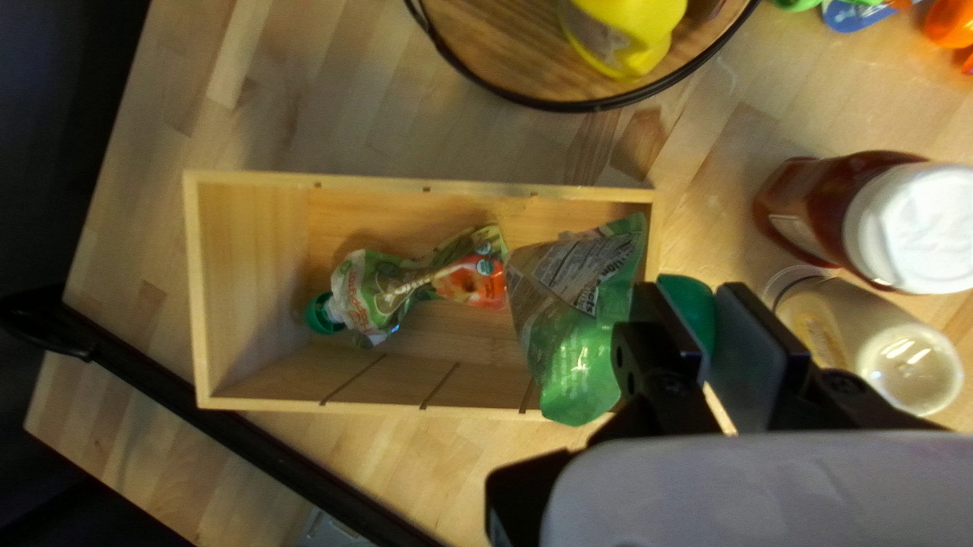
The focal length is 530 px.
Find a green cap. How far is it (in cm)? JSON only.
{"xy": [322, 325], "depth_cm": 41.1}
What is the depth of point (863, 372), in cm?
23.2
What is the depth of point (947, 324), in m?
0.342
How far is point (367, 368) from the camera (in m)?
0.388
